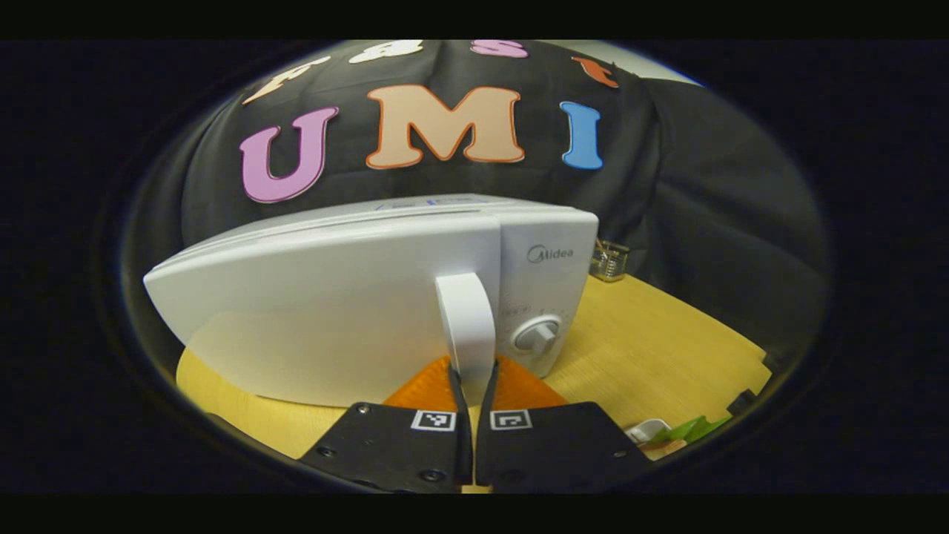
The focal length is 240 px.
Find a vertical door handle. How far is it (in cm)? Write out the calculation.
Pixel: (465, 320)
Opposite edges: (448, 341), (495, 332)
Apparent size = sqrt((495 - 448)^2 + (341 - 332)^2) = 48 px
Actual size ≈ 2.3 cm
Depth = focal length * actual size / apparent size = 240 * 2.3 / 48 = 11.5 cm
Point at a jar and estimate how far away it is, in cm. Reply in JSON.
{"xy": [607, 261], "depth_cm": 47.8}
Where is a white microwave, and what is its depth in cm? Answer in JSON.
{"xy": [326, 296], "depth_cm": 11.0}
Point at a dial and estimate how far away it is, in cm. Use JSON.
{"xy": [534, 336], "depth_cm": 16.8}
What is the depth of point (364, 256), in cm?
10.6
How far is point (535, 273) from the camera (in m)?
0.144
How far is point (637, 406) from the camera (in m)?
0.180
